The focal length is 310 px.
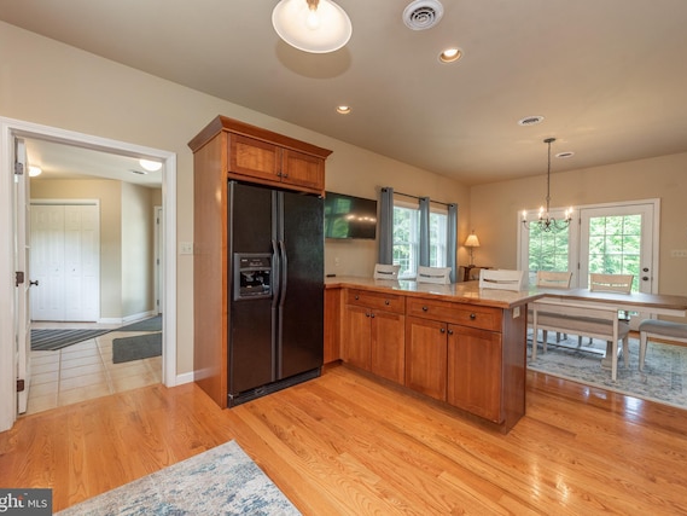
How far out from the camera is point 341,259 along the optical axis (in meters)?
4.37

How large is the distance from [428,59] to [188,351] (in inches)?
130

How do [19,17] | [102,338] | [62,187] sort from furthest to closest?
[62,187] > [102,338] > [19,17]

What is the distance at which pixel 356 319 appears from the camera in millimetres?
3085

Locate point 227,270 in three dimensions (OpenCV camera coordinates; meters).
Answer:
(-0.91, 0.09, 2.47)

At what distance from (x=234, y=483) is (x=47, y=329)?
17.6ft

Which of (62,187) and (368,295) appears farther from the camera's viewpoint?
(62,187)

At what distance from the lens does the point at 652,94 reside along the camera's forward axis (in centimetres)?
276

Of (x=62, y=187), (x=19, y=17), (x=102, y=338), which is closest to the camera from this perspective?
(x=19, y=17)

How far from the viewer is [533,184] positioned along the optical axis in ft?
19.1

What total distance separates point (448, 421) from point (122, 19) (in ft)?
11.8

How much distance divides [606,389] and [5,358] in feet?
15.8

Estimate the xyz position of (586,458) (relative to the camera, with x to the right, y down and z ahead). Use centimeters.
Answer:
(149, 123, 182)

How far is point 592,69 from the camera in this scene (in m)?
2.42

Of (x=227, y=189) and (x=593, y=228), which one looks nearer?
(x=227, y=189)

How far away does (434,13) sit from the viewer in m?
1.88

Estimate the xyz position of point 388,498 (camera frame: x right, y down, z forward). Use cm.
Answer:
(23, 123, 156)

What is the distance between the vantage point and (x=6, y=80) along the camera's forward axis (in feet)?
7.23

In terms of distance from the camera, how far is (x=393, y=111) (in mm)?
3308

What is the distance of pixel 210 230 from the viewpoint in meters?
2.63

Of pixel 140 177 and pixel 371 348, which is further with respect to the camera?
pixel 140 177

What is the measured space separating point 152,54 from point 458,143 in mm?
3518

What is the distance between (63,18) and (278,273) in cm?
224
